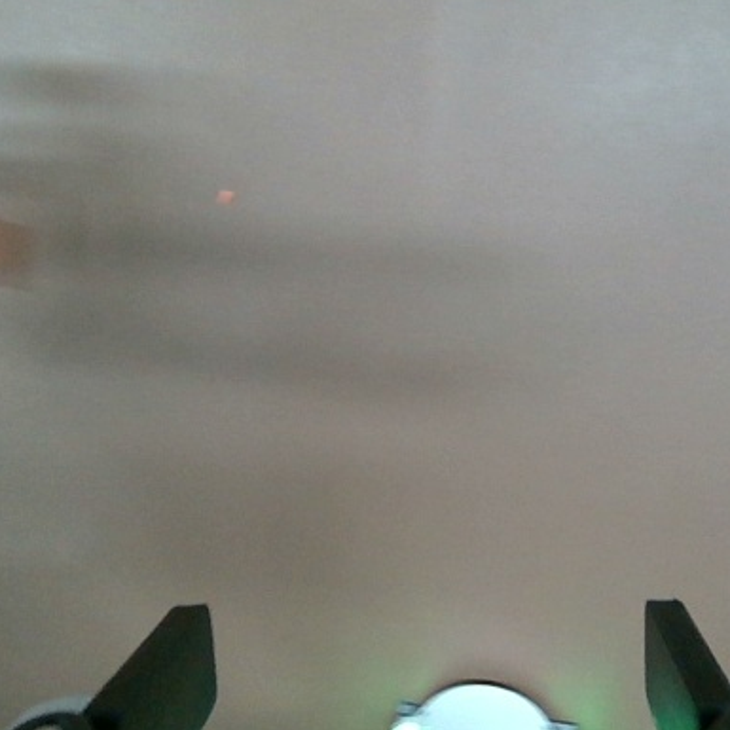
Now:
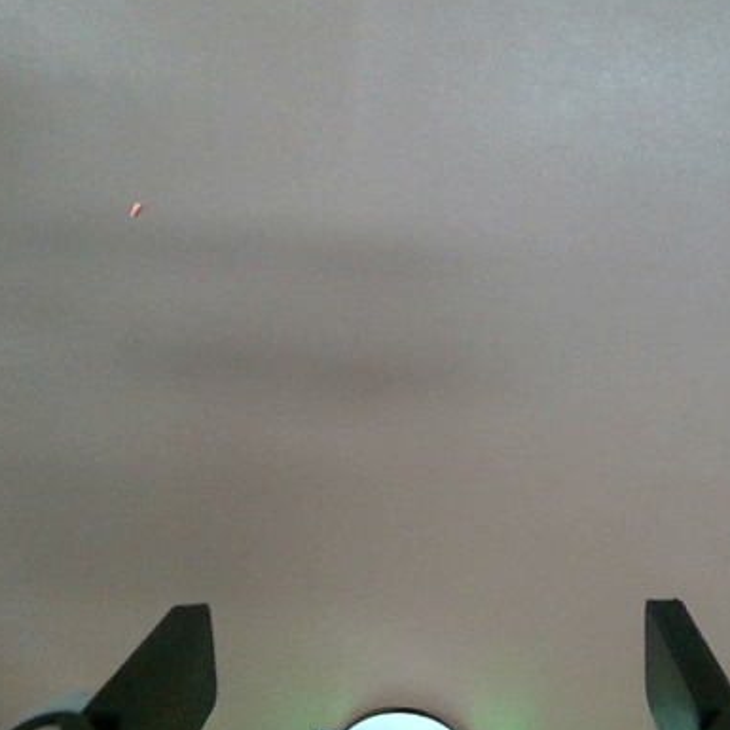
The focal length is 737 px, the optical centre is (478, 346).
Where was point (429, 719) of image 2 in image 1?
[510, 691]
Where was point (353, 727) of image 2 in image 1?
[434, 697]
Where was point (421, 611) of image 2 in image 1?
[501, 586]
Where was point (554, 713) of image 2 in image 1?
[633, 689]
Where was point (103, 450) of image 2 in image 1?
[195, 429]
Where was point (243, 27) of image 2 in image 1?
[325, 16]
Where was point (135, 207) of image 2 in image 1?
[222, 193]
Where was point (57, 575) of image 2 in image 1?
[154, 549]
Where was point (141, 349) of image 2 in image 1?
[230, 332]
